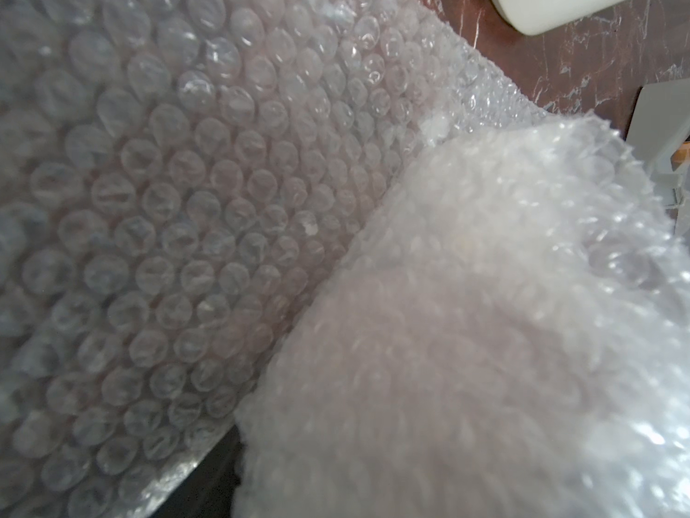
**Question:** Taking depth into account, what's the distance between the spot at 161,326 and the spot at 629,224?
A: 6.3 cm B: 11.6 cm
**Answer:** B

**Question:** The spot at 318,22 and the spot at 70,62: which is further from the camera?
A: the spot at 318,22 B: the spot at 70,62
**Answer:** A

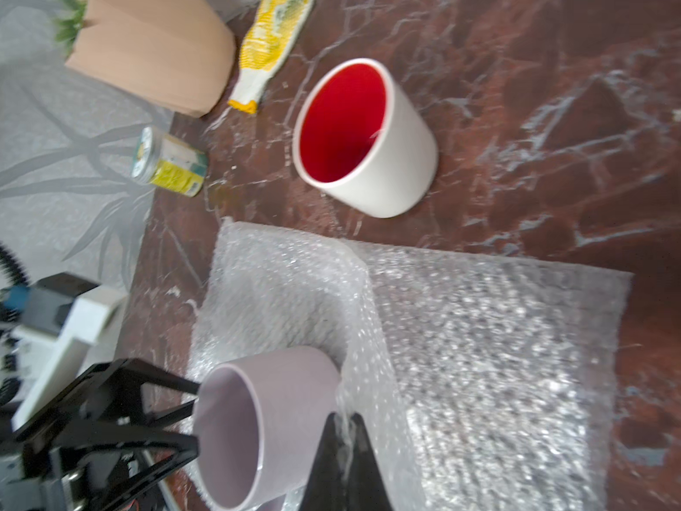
**Question:** Taking depth into account, what's the distance between the spot at 567,296 and the spot at 231,499?
A: 16.7 cm B: 25.3 cm C: 38.2 cm
**Answer:** B

**Question:** The spot at 73,121 and the spot at 231,499: which is further from the camera?
A: the spot at 231,499 B: the spot at 73,121
**Answer:** B

